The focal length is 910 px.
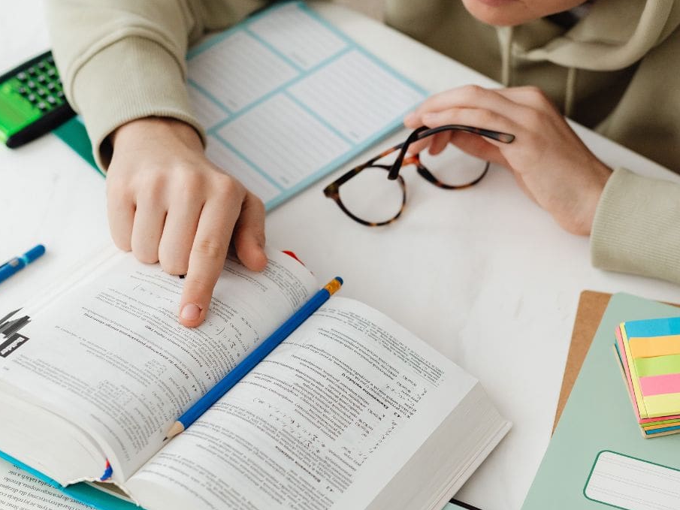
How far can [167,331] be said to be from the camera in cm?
71

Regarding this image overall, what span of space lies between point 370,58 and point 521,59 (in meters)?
0.22

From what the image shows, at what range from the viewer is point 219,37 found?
3.51 ft

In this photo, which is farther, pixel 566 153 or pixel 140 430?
pixel 566 153

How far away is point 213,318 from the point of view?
0.73 metres

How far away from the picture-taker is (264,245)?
2.64 feet

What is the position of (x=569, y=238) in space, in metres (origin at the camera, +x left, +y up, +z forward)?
(-0.22, 0.02, 0.87)

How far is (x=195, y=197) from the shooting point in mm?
794

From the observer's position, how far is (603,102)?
1169 mm

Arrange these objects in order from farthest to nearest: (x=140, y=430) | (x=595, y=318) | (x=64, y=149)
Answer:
(x=64, y=149)
(x=595, y=318)
(x=140, y=430)

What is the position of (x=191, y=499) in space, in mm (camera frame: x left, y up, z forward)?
(99, -162, 603)

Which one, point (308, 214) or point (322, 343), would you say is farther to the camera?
point (308, 214)

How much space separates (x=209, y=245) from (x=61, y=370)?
0.53ft

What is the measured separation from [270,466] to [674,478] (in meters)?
0.30

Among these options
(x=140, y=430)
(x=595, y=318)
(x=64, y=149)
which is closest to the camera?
(x=140, y=430)

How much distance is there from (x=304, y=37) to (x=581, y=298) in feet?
1.51

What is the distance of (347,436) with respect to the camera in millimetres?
671

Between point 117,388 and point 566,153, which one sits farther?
point 566,153

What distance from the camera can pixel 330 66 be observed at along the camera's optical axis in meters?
1.02

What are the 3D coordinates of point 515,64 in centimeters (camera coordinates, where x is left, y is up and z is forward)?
(-22, 24, 115)

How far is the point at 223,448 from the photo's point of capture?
2.09ft

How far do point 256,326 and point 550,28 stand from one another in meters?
0.54

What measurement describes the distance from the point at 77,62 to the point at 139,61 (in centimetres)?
7
